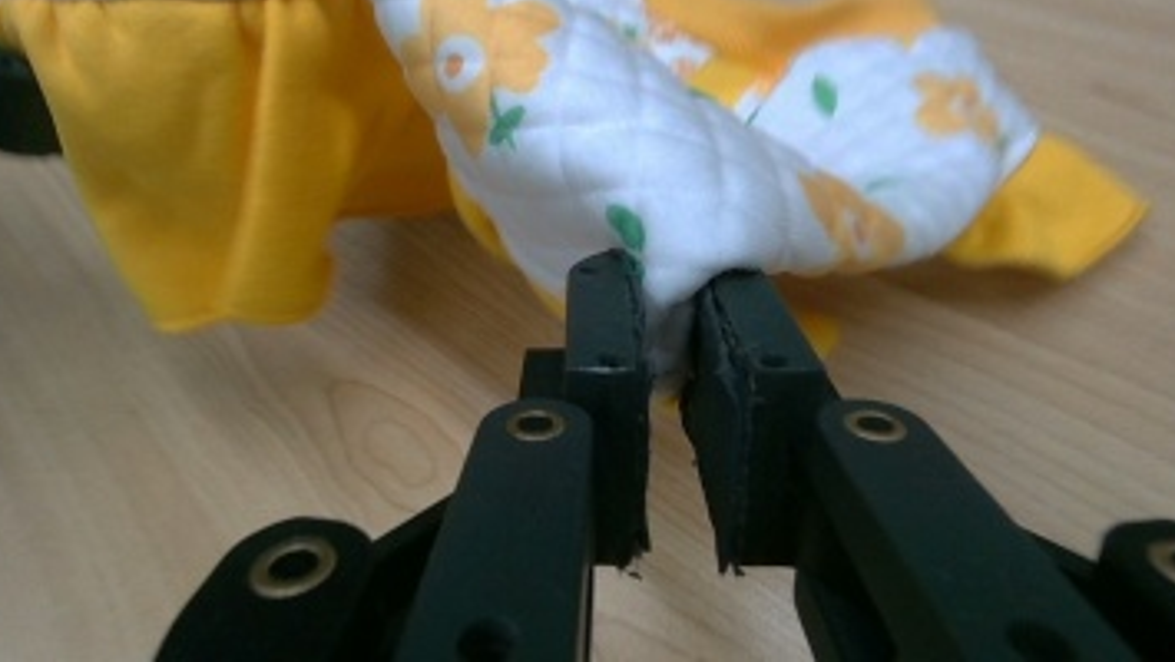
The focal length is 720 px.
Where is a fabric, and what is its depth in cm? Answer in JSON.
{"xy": [309, 64], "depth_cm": 15.0}
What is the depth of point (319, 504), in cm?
17.8
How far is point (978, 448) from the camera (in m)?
0.16
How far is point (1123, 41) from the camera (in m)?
0.24
